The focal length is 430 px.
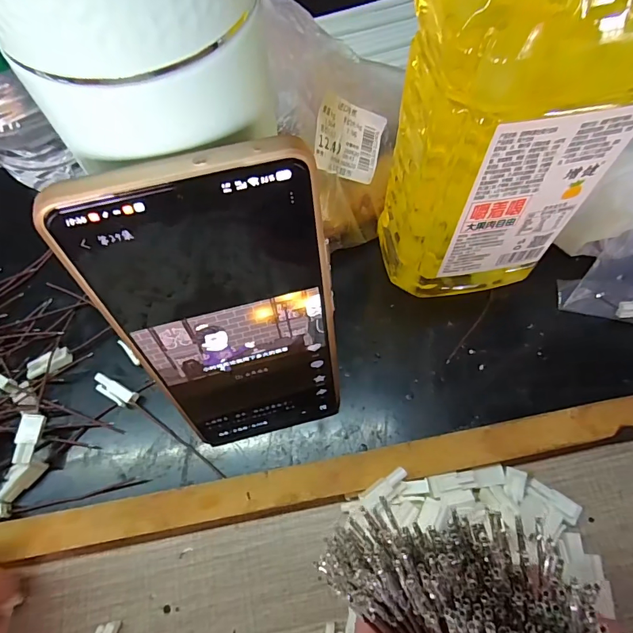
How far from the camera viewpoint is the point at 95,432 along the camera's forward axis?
0.828 feet

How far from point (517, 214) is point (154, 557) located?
24.6cm

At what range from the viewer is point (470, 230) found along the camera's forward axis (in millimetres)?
207

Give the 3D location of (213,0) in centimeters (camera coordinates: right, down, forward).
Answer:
(-2.3, -7.1, 9.6)

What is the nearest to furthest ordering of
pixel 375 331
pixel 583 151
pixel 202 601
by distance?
pixel 583 151, pixel 202 601, pixel 375 331

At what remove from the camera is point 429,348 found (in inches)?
10.49

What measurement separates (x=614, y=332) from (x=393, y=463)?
0.168 meters

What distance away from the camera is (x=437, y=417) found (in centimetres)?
24.6

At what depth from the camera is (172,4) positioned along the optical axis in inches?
3.57

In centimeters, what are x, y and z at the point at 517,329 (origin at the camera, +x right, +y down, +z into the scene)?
(12.5, 0.8, 26.9)

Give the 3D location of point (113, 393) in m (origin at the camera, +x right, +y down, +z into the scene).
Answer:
(-0.117, 0.044, 0.249)

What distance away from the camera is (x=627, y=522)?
0.221m

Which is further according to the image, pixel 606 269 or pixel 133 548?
pixel 606 269

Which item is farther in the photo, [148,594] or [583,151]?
[148,594]

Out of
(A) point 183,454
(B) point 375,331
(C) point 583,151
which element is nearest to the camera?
(C) point 583,151

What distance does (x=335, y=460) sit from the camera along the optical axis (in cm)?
22.0

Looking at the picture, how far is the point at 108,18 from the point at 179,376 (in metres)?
0.131

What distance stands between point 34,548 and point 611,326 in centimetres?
34.0

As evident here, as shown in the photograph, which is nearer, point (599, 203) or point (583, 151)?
point (583, 151)

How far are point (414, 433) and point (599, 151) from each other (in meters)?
0.161

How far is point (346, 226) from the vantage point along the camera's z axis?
26.5 cm

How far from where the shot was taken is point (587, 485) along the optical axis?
0.228m
